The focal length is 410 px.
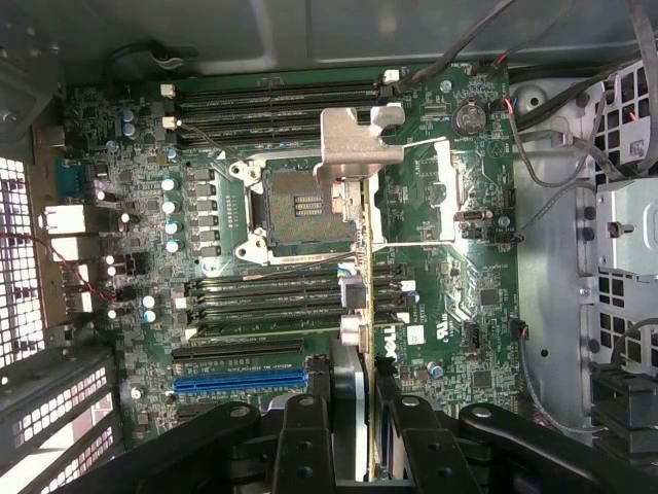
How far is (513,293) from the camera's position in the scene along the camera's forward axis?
0.28m

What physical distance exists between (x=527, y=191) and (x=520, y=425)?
23.0 centimetres

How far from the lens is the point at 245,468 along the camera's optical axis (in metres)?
0.09

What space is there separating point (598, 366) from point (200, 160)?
11.17 inches

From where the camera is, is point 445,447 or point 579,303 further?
point 579,303

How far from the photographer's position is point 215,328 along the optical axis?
26.6 cm

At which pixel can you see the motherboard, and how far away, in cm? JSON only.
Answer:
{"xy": [451, 267], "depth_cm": 28.1}

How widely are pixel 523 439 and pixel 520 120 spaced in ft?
0.85

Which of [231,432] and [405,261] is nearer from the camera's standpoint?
[231,432]

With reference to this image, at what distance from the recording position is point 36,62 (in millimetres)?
210

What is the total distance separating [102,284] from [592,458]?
282mm

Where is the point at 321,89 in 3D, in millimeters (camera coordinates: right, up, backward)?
(-4, 109, -270)

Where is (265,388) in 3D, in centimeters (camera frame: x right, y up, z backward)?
(-4.3, -9.5, -28.2)

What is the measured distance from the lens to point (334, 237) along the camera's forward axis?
27.5 cm

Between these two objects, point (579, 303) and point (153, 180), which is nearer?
point (153, 180)

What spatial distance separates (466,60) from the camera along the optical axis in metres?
0.27

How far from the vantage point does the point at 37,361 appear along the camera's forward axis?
0.23 meters

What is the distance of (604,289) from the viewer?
0.29 meters
